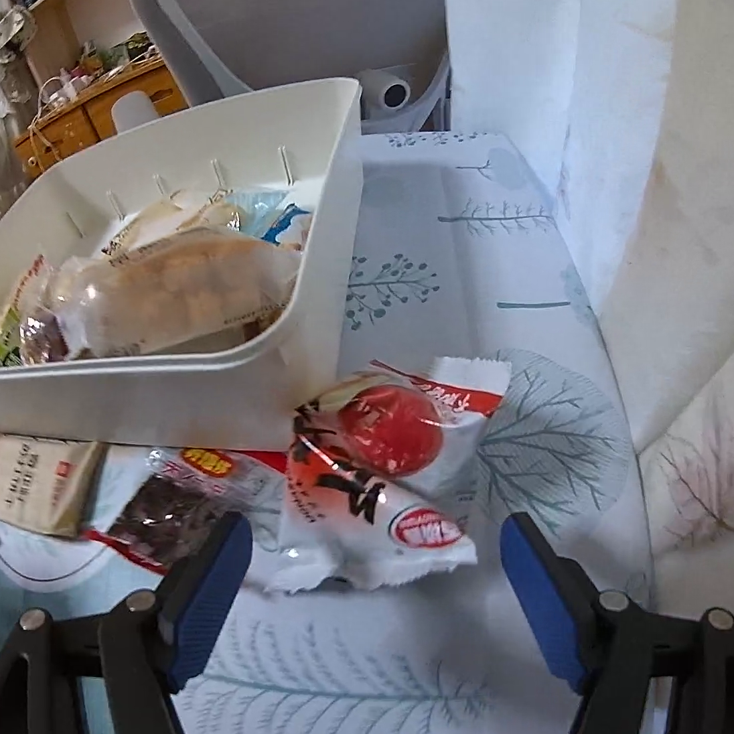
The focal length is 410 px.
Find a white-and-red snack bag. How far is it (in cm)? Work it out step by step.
Pixel: (383, 447)
Edge pixels: (373, 588), (405, 372)
Apparent size = √((405 − 373)² + (588 − 372)²) = 218 px
Physical size ≈ 7.2 cm
Depth = focal length × physical size / apparent size = 410 × 7.2 / 218 = 13.5 cm
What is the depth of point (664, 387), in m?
0.138
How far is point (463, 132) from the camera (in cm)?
32.0
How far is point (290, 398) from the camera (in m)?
0.136
